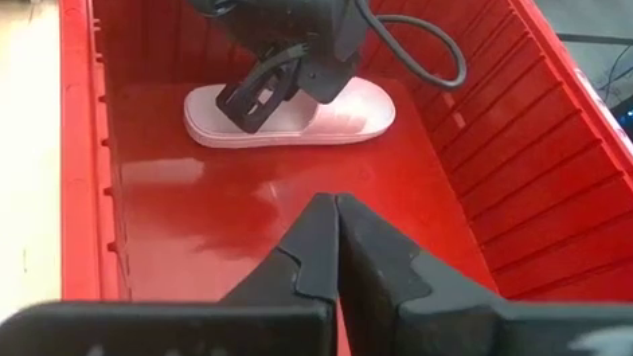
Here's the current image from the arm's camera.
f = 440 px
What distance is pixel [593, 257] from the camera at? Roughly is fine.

Around 42 centimetres.

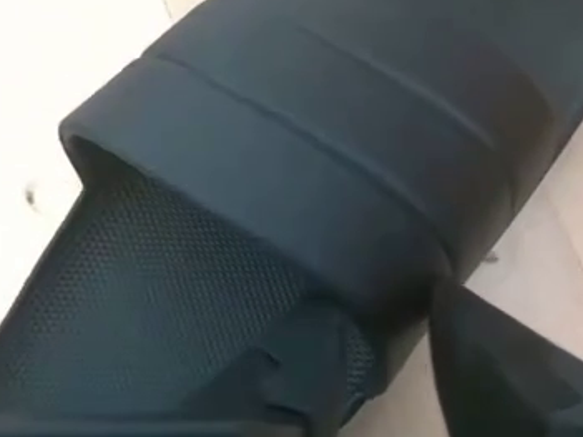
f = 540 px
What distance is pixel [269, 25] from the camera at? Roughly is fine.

Around 11 centimetres.

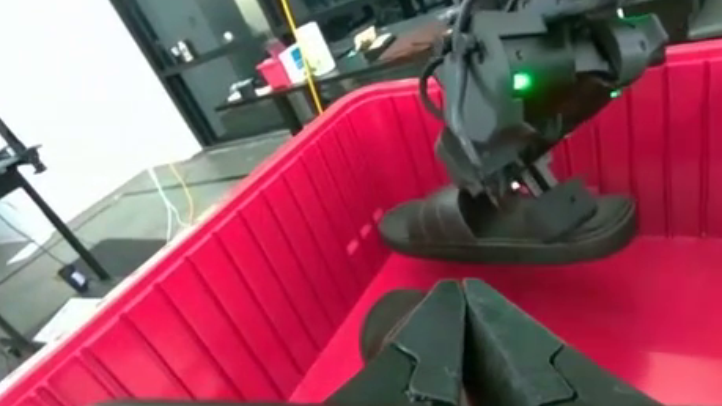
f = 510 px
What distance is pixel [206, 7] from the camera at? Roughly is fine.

Around 427 centimetres.

